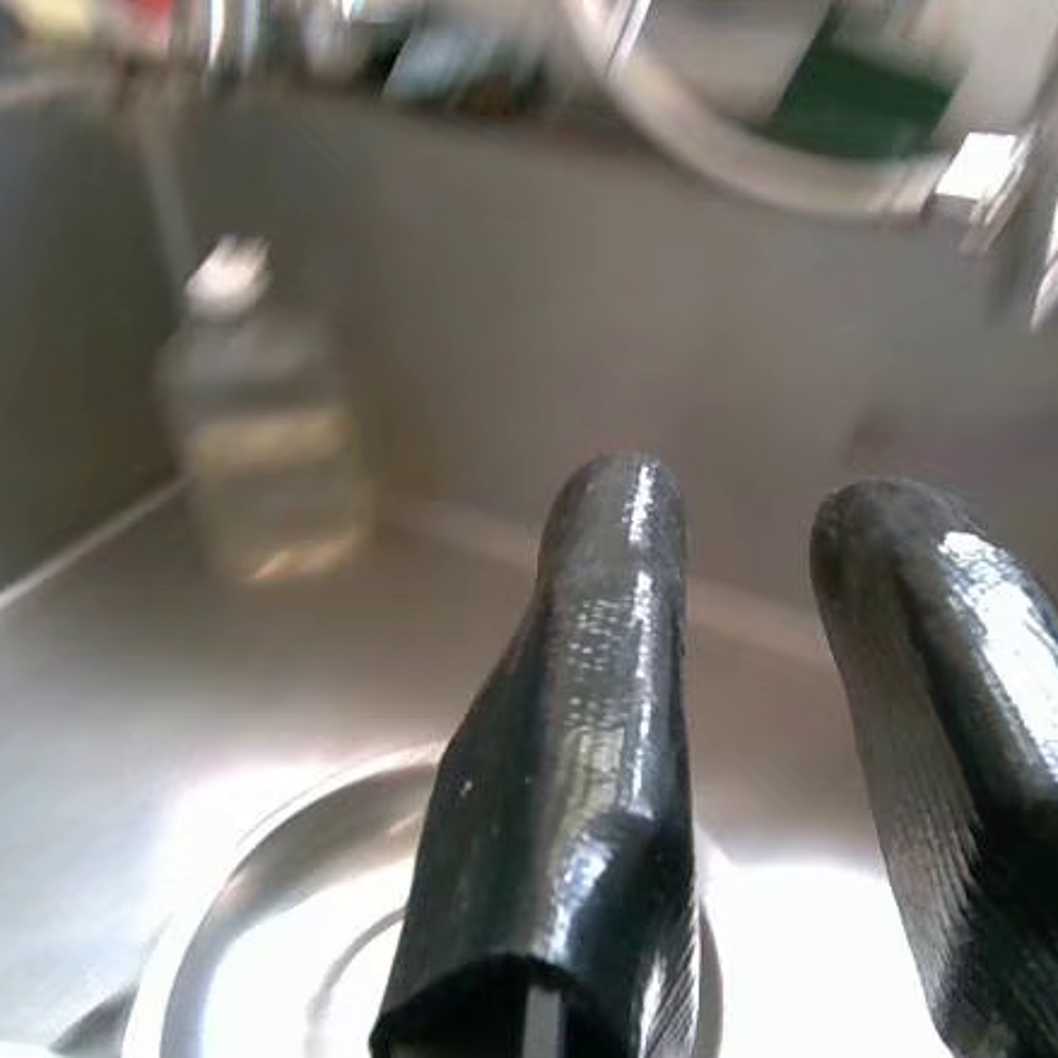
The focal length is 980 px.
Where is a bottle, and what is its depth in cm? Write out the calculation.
Pixel: (261, 420)
Endpoints: (210, 258), (309, 573)
Apparent size = √((309 − 210)² + (573 − 258)²) = 330 px
True size ≈ 16.6 cm
Depth = focal length × true size ÷ apparent size = 980 × 16.6 ÷ 330 = 49.3 cm
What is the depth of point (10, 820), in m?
0.39
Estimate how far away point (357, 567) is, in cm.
52.0
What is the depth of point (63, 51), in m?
0.46
